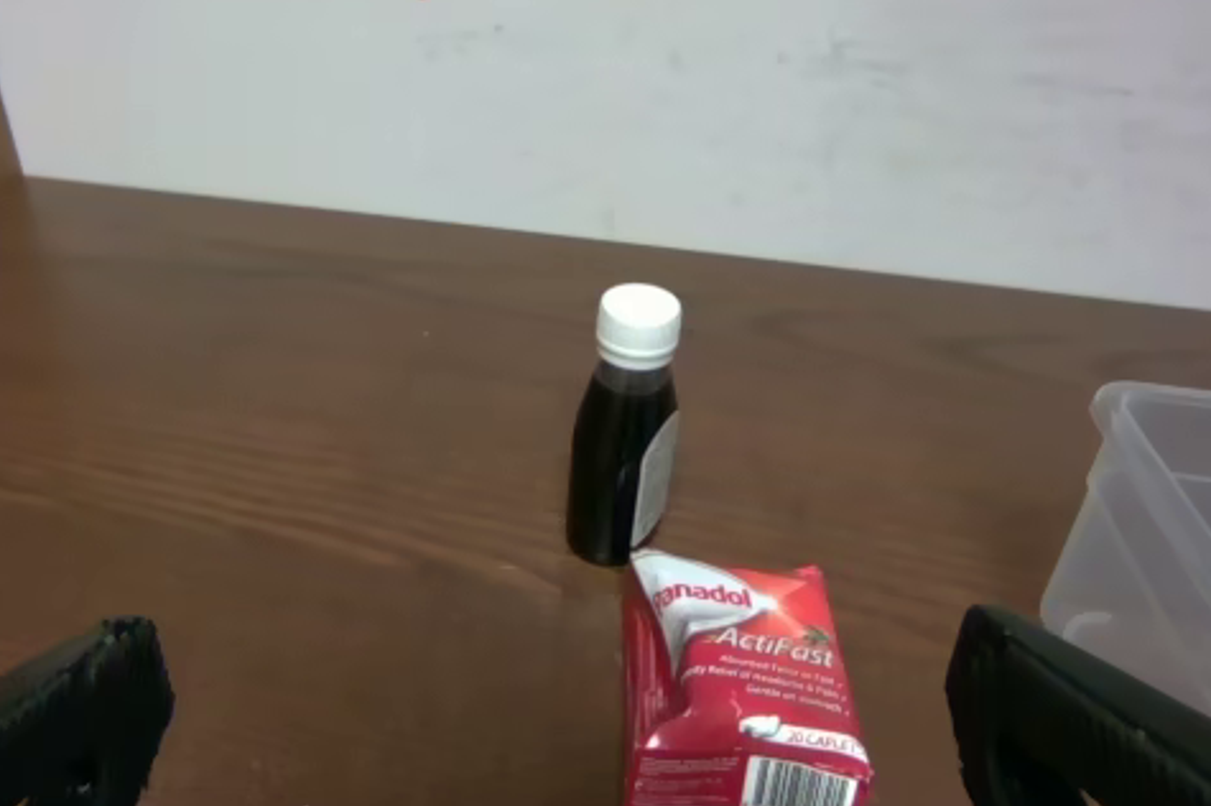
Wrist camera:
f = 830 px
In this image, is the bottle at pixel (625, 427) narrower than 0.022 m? no
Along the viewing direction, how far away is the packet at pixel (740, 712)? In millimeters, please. 239 mm
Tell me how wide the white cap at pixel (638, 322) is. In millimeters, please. 29 mm
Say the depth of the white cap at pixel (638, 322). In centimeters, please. 29.1 cm
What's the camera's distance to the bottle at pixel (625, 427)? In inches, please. 12.2 in
